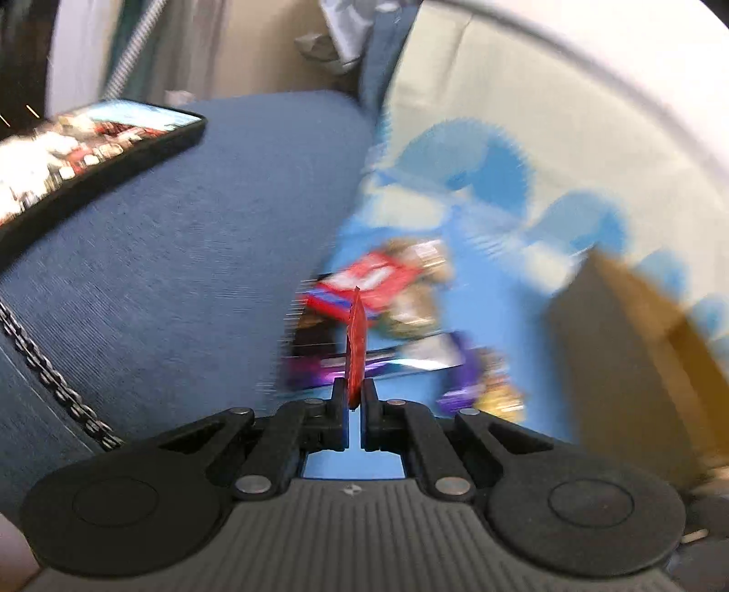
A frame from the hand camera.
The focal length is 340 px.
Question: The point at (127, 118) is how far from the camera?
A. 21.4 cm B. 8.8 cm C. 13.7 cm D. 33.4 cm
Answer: C.

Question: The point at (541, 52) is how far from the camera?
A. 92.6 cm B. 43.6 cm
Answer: B.

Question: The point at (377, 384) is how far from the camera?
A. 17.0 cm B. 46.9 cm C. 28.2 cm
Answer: C.

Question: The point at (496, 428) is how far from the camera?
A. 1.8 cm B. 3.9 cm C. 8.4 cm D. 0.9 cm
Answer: C.

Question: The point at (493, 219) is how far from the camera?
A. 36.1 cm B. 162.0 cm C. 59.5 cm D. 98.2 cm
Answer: C.

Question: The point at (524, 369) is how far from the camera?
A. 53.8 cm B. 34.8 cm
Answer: B.

